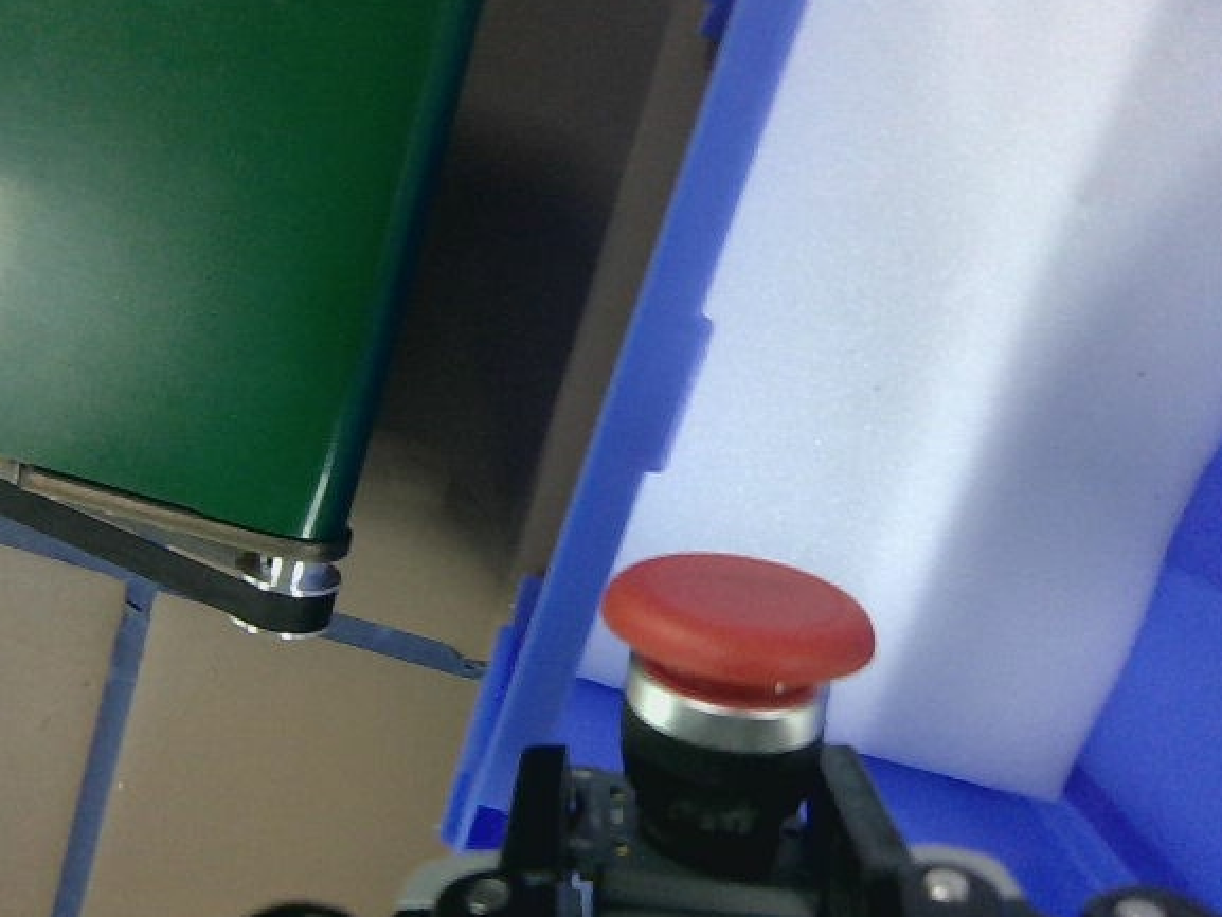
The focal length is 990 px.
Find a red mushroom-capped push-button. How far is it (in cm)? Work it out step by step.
Pixel: (738, 623)
Edge pixels: (603, 606), (871, 655)
Size in pixels = sqrt((871 - 603)**2 + (655 - 606)**2) = 272 px
Physical size ~ 4.2 cm
Depth = focal length * physical size / size in pixels = 990 * 4.2 / 272 = 15.3 cm
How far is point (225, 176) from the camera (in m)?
0.23
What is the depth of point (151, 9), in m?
0.23
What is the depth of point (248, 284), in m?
0.24
